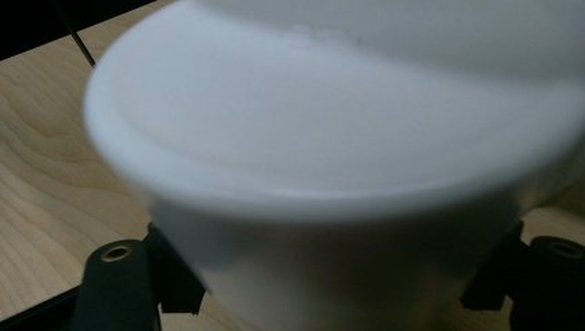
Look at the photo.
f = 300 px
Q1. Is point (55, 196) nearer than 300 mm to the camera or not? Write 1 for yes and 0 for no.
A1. 1

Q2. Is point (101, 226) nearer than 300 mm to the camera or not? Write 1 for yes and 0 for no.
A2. 1

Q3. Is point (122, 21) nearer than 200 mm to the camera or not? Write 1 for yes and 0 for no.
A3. 0

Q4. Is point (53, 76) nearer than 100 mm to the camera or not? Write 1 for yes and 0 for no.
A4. 0

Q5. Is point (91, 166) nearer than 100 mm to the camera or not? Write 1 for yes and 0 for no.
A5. 0

